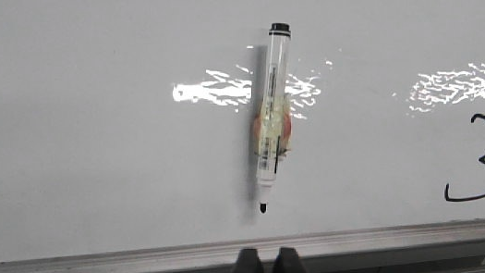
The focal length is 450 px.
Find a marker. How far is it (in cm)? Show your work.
Position in the image: (273, 105)
Endpoints: (265, 211), (281, 23)
Apparent span = sqrt((281 - 265)^2 + (211 - 23)^2) = 189 px
Real span ≈ 13.9 cm
Depth = focal length * real span / apparent span = 450 * 13.9 / 189 = 33.1 cm
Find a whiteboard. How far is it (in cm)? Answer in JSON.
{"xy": [117, 58], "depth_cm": 30.8}
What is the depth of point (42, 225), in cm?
30.7
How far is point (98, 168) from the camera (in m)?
0.313
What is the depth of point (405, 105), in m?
0.371
